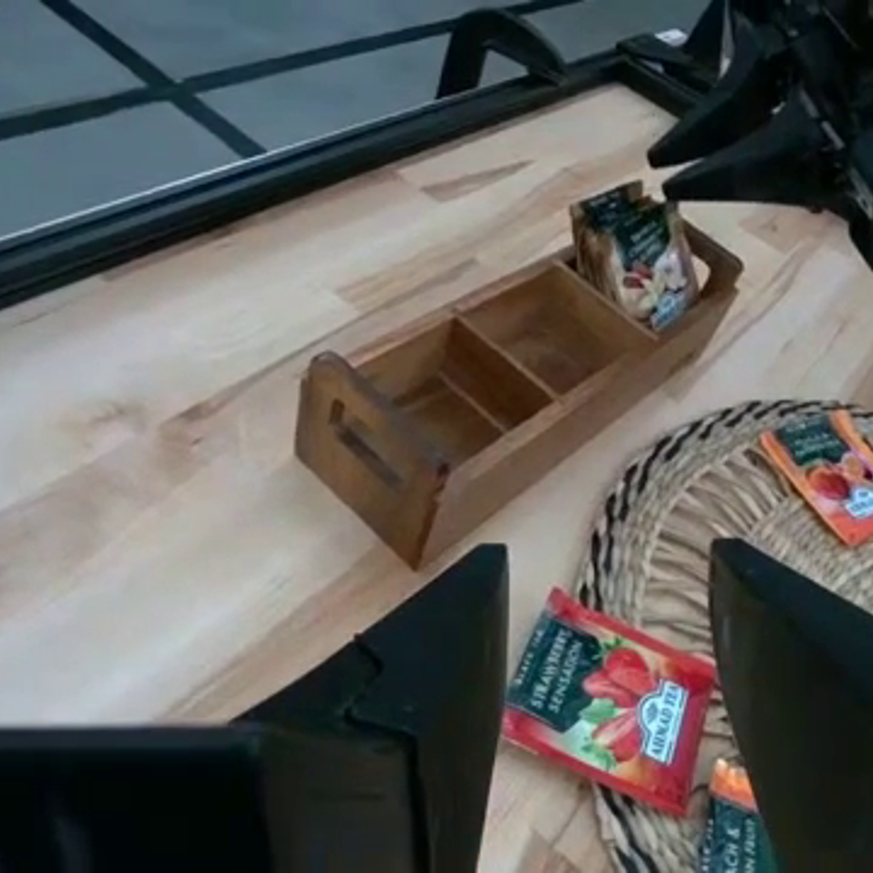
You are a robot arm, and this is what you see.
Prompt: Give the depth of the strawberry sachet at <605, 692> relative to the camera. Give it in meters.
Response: 0.293

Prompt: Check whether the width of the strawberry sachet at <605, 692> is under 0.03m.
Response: Nope.

